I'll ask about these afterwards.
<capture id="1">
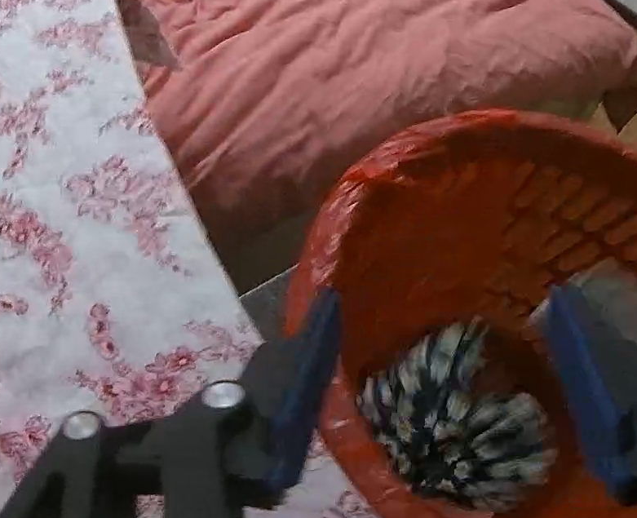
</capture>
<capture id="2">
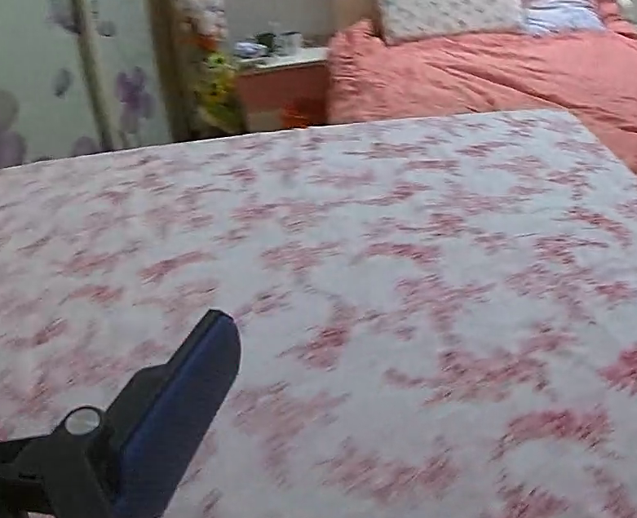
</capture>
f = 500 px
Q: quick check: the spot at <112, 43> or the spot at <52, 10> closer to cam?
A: the spot at <52, 10>
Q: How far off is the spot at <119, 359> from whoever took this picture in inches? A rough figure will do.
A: 13 inches
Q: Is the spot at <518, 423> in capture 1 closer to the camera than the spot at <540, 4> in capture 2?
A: yes
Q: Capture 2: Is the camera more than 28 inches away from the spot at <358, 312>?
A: no
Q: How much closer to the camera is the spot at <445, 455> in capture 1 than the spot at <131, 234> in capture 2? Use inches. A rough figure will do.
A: 5 inches
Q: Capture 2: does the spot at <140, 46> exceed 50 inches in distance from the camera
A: yes
